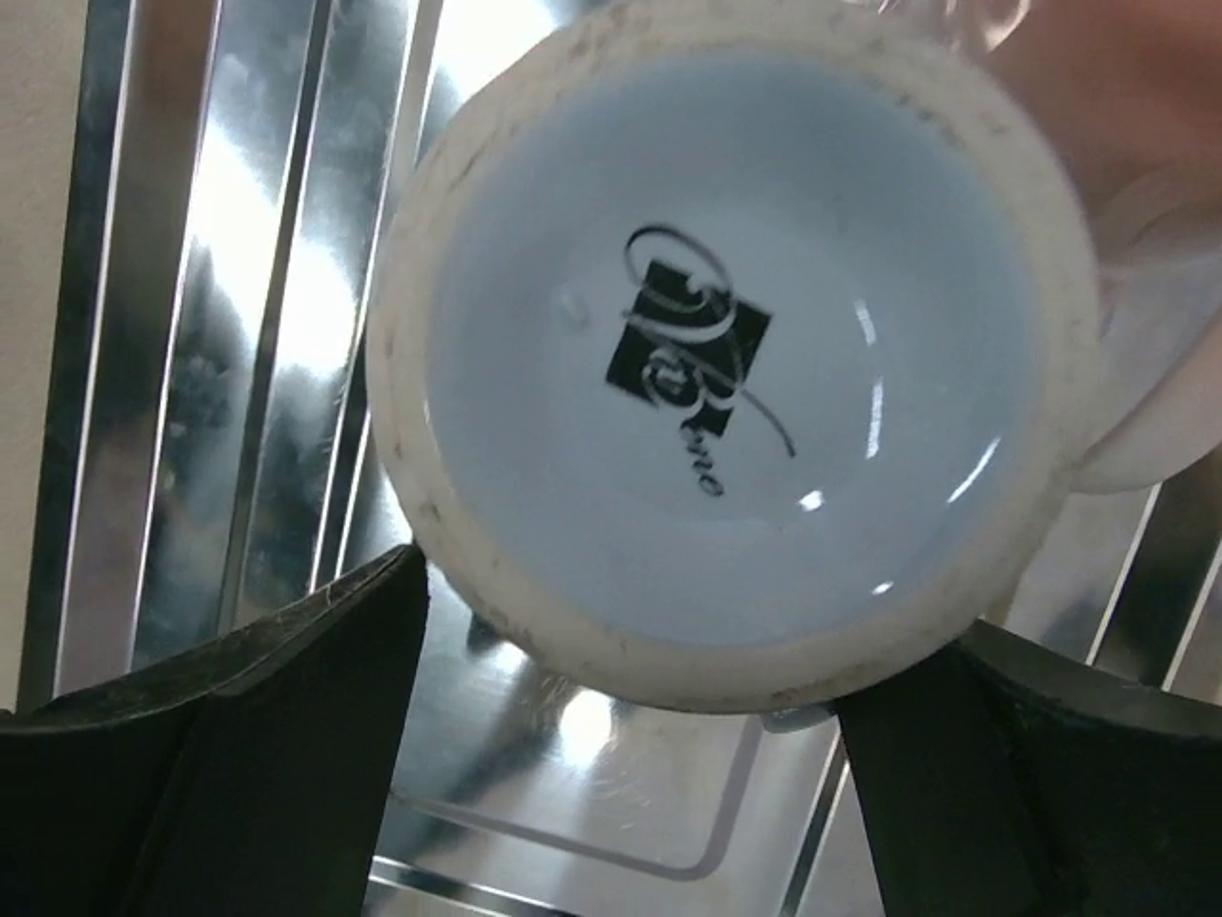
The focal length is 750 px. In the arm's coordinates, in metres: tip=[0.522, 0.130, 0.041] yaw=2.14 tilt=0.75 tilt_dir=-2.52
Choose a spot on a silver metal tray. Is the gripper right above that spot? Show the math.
Silver metal tray: pixel (252, 132)
Spot straight below the gripper: (624, 538)
Gap right in the picture ≈ -0.080 m
Gap up in the picture ≈ 0.088 m
Picture right, in the arm's axes = (cos(yaw), sin(yaw)) = (cos(2.14), sin(2.14)) = (-0.539, 0.842)
Picture up, in the arm's axes = (-sin(yaw), cos(yaw)) = (-0.842, -0.539)
Move = gap right × picture right + gap up × picture up = -0.080 × (-0.539, 0.842) + 0.088 × (-0.842, -0.539) = (-0.031, -0.115) m
Target = tip + move = (0.522, 0.130) + (-0.031, -0.115) = (0.491, 0.015) m
Length of the move = √((-0.031)² + (-0.115)²) = 0.119 m
Lined up (within 0.02 m)? 0.119 ≥ 0.02, so no
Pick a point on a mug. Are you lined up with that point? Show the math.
Mug: pixel (739, 354)
Spot straight below the gripper: (624, 538)
Gap right in the picture ≈ 0.016 m
Gap up in the picture ≈ 0.038 m
Picture right, in the arm's axes = (cos(yaw), sin(yaw)) = (cos(2.14), sin(2.14)) = (-0.539, 0.842)
Picture up, in the arm's axes = (-sin(yaw), cos(yaw)) = (-0.842, -0.539)
Move = gap right × picture right + gap up × picture up = 0.016 × (-0.539, 0.842) + 0.038 × (-0.842, -0.539) = (-0.041, -0.007) m
Target = tip + move = (0.522, 0.130) + (-0.041, -0.007) = (0.481, 0.123) m
Length of the move = √((-0.041)² + (-0.007)²) = 0.042 m
Lined up (within 0.02 m)? 0.042 ≥ 0.02, so no
